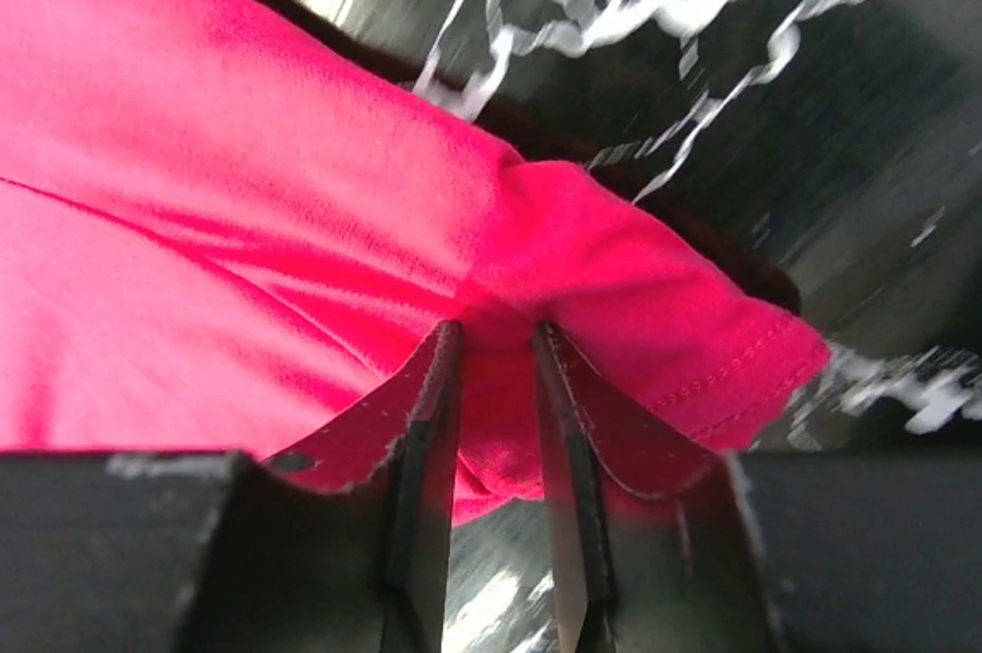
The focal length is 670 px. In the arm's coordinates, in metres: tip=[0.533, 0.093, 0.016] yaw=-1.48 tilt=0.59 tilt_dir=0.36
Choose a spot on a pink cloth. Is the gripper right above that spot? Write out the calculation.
Pink cloth: at (214, 226)
Going straight down, the gripper lands at: (496, 337)
Error right in the image: about -0.064 m
Error up in the image: about 0.023 m
Image right, in the arm's axes = (cos(yaw), sin(yaw)) = (cos(-1.48), sin(-1.48)) = (0.091, -0.996)
Image up, in the arm's axes = (-sin(yaw), cos(yaw)) = (0.996, 0.091)
Move = error right * image right + error up * image up = -0.064 * (0.091, -0.996) + 0.023 * (0.996, 0.091) = (0.017, 0.066) m
Goal = tip + move = (0.533, 0.093) + (0.017, 0.066) = (0.550, 0.159) m
Length of the move = sqrt(0.017^2 + 0.066^2) = 0.068 m
Lined up (within 0.02 m)? 0.068 >= 0.02, so no
